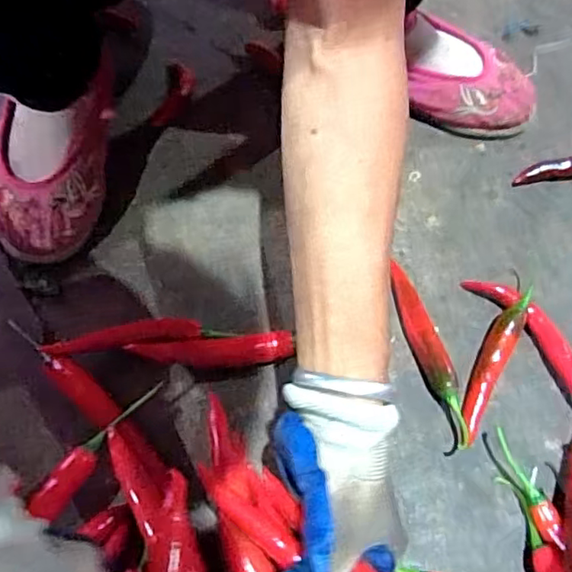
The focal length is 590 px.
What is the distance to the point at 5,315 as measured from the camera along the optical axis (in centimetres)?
46.4

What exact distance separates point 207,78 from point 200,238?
0.180m

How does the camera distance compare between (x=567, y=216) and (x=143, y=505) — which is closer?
(x=143, y=505)

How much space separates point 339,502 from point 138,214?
0.318 metres

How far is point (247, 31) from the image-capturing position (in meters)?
0.602

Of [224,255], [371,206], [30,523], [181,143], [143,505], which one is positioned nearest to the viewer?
[30,523]

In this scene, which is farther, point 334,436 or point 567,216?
point 567,216

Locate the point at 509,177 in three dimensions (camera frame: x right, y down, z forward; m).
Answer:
(0.196, -0.093, 0.515)

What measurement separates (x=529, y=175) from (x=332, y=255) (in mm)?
285

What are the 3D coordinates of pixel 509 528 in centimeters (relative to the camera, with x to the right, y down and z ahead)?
(14.8, 16.1, 36.4)

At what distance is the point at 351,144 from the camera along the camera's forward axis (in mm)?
320

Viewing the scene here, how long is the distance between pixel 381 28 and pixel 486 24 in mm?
363

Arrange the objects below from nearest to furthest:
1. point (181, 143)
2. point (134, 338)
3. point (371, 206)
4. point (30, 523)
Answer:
point (30, 523) < point (371, 206) < point (134, 338) < point (181, 143)

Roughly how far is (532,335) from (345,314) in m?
0.199

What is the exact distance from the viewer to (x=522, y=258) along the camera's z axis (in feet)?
1.546

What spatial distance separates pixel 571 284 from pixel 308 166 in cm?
26.0

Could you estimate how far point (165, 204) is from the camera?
1.679 feet

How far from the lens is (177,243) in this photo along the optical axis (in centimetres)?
49.3

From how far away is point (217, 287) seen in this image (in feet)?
1.532

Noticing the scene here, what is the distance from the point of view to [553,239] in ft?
1.586

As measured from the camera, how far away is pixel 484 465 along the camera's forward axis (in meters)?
0.385

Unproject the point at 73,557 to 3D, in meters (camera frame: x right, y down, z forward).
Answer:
(-0.089, 0.115, 0.243)

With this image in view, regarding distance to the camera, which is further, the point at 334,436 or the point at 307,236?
the point at 307,236
